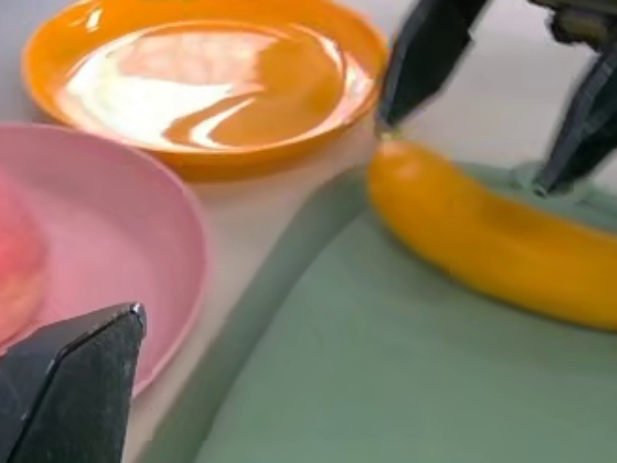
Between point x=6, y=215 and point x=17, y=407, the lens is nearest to point x=17, y=407.
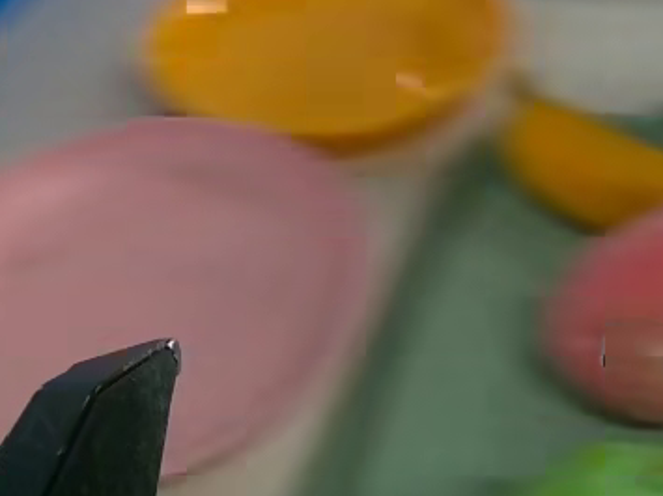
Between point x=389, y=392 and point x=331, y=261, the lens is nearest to point x=389, y=392.
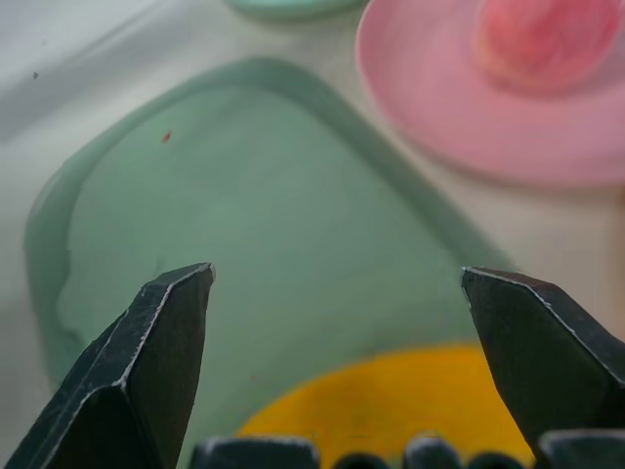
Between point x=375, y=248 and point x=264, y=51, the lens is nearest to point x=375, y=248.
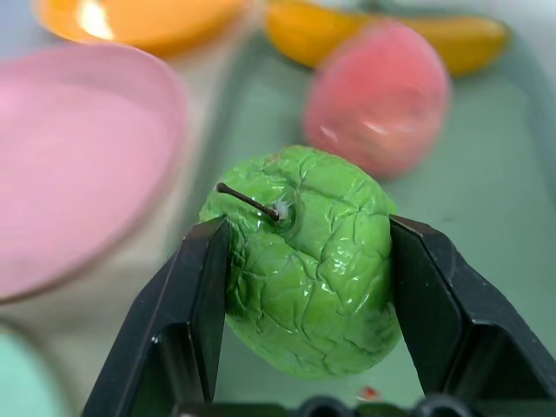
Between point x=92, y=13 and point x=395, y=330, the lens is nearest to point x=395, y=330.
